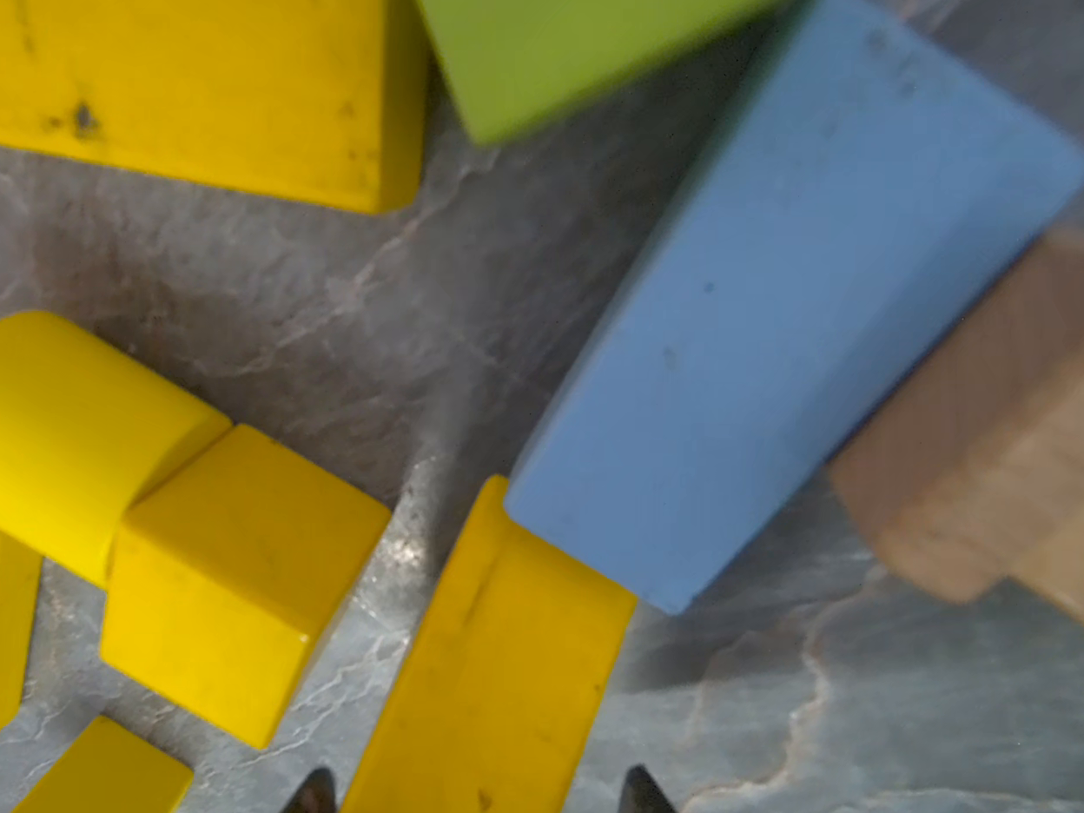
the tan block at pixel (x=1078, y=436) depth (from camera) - 5 cm.
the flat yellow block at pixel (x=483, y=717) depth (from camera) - 8 cm.
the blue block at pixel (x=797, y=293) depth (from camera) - 6 cm.
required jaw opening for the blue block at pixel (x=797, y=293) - 3 cm.
